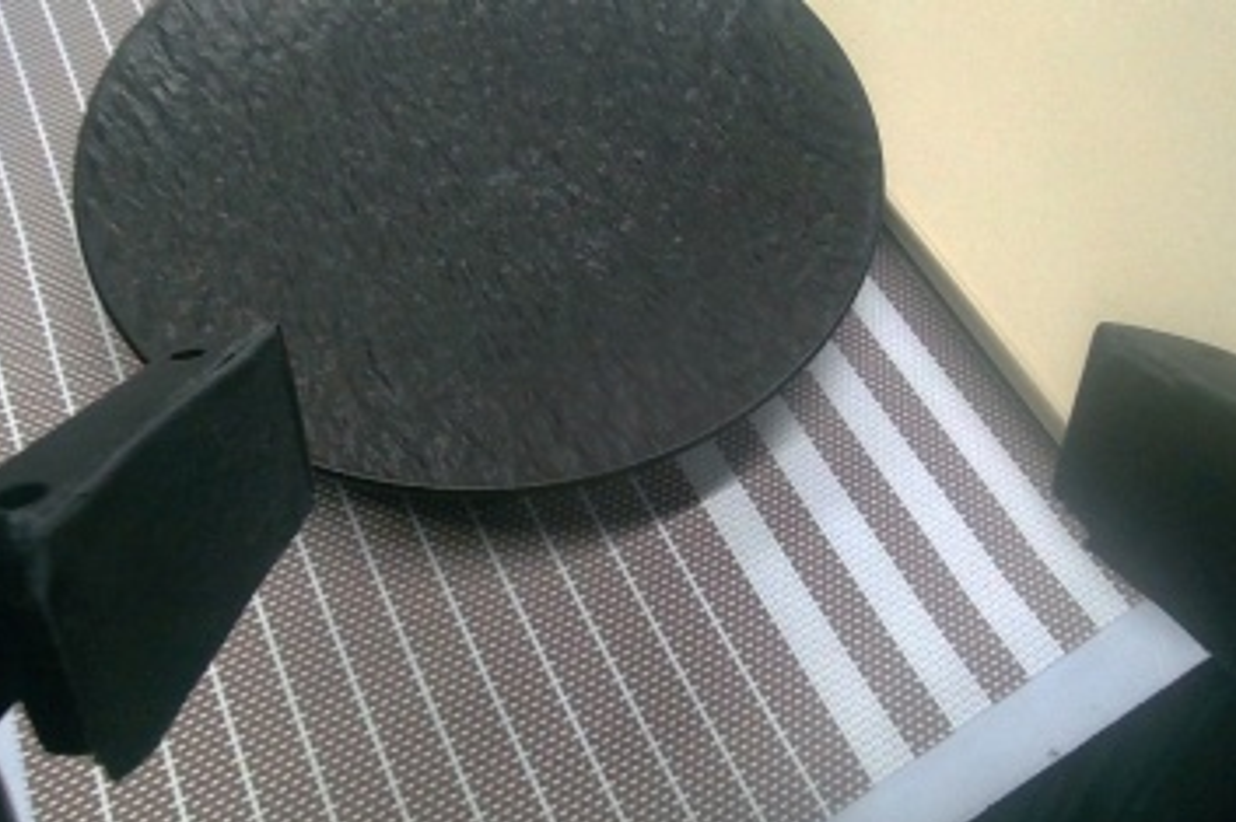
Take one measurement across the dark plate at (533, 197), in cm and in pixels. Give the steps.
True size ≈ 19.4 cm
Edge pixels: (82, 244), (873, 244)
Size in the image = 873 - 82 = 791 px
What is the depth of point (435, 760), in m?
0.158
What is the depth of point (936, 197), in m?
0.231
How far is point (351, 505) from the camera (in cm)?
18.0
